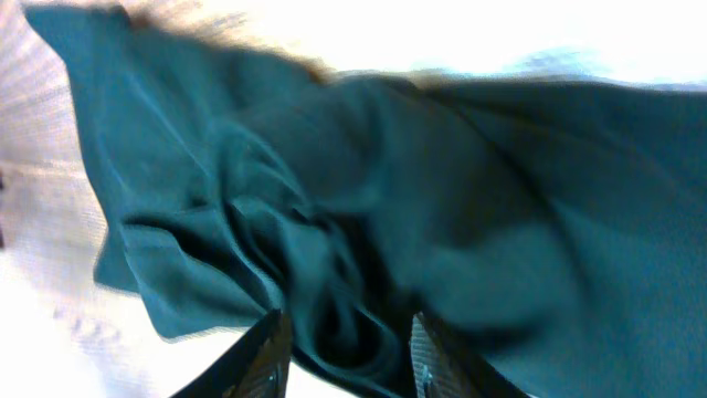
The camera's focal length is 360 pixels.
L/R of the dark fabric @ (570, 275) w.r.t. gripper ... right
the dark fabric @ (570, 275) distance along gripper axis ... 3cm
